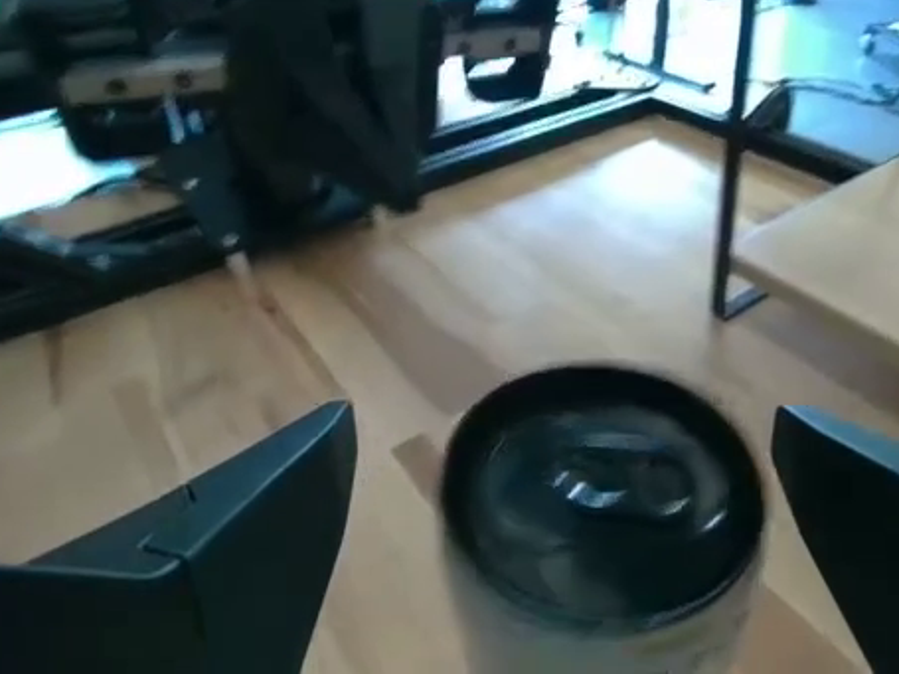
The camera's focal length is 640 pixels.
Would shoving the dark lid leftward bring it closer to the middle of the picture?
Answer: yes
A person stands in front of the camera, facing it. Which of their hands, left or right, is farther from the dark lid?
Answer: right
